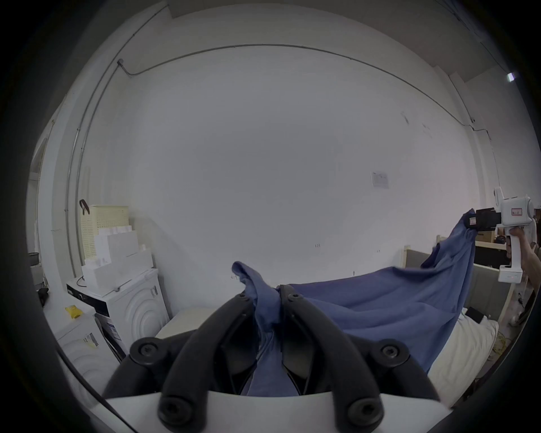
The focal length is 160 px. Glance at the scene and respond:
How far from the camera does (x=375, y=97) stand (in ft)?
4.051

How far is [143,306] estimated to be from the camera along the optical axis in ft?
2.361

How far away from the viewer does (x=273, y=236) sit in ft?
3.794

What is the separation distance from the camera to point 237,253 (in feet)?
3.737

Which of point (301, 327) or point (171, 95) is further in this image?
point (171, 95)

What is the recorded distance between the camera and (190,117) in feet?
3.531

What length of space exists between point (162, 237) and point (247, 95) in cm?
138.6

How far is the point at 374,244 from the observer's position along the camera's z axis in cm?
121.7

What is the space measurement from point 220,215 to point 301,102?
46.32 inches

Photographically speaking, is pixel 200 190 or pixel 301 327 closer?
pixel 301 327

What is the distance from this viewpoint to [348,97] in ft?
3.943

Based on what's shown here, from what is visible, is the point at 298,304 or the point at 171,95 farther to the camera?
the point at 171,95

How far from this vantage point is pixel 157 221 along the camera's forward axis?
3.589 feet

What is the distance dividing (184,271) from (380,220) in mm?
1728

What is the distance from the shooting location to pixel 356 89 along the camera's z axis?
3.984ft

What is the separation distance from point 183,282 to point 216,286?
289 mm

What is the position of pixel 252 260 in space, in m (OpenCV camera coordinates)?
(-0.136, 0.317, 1.147)

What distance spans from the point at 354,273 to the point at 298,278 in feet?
1.660

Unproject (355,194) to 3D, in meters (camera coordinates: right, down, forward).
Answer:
(0.704, -0.186, 1.202)

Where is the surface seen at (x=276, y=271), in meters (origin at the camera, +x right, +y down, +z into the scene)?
(0.041, 0.408, 1.158)

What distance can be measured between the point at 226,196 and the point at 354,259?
114.2cm
